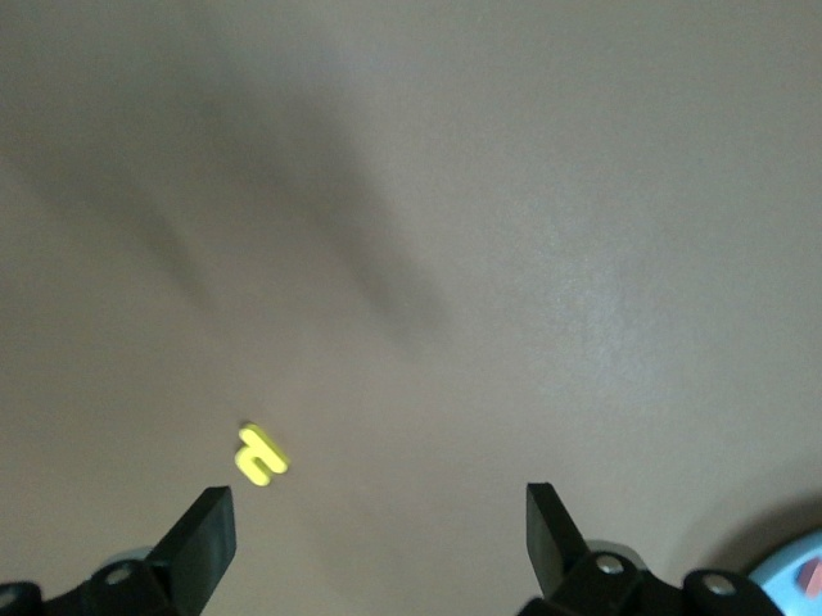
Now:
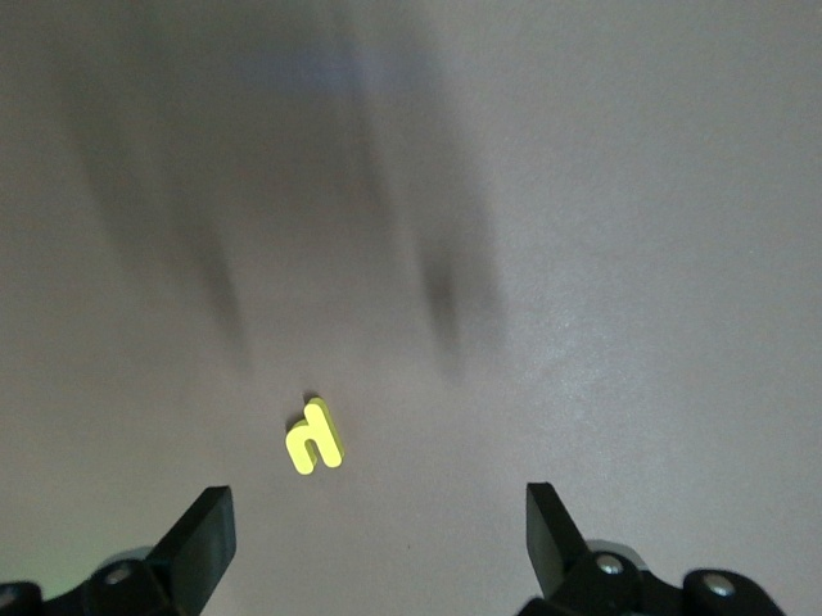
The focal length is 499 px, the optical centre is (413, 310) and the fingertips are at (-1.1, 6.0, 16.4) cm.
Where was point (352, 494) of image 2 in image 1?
[305, 503]
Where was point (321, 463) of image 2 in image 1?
[271, 473]
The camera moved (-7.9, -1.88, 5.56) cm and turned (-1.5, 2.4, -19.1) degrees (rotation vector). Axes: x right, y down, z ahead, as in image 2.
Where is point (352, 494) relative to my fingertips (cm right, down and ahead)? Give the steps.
Match in image 1: (305, 503)
Lens distortion: small
With the camera's turn undone = (305, 503) rotated by (1.5, -2.4, 19.1) degrees = (229, 441)
Disparity in x = 229 - 352 = -123 px
Pixels from centre = 229 - 413 = -184 px
Depth = (focal length * move right - pixels from centre * move ahead) / disparity = (499 * (-7.9) - (-184) * 5.56) / (-123) = (-3942.1 - (-1023.04)) / (-123) = -2919.06 / (-123) = 23.7 cm
Right of the camera = (x - centre x) * depth / focal length = (352 - 413) * 23.7 / 499 = -2.9 cm
Down from the camera = (y - centre y) * depth / focal length = (494 - 310) * 23.7 / 499 = 8.7 cm
From the fingertips = (right, down, depth) - fingertips = (-2.9, 8.7, 23.7) - (-1.1, 6.0, 16.4) = (-1.8, 2.7, 7.3) cm
Between the fingers? no
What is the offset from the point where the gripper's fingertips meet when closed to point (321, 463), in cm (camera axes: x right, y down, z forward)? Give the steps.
Match in image 1: (271, 473)
Lens distortion: small
With the camera's turn undone = (271, 473) rotated by (1.5, -2.4, 19.1) degrees = (206, 402)
Disparity in x = 206 - 321 = -115 px
Pixels from centre = 206 - 413 = -207 px
Depth = (focal length * move right - pixels from centre * move ahead) / disparity = (499 * (-7.9) - (-207) * 5.56) / (-115) = (-3942.1 - (-1150.92)) / (-115) = -2791.18 / (-115) = 24.3 cm
Right of the camera = (x - centre x) * depth / focal length = (321 - 413) * 24.3 / 499 = -4.5 cm
Down from the camera = (y - centre y) * depth / focal length = (463 - 310) * 24.3 / 499 = 7.5 cm
From the fingertips = (right, down, depth) - fingertips = (-4.5, 7.5, 24.3) - (-1.1, 6.0, 16.4) = (-3.4, 1.5, 7.9) cm
Between the fingers? no
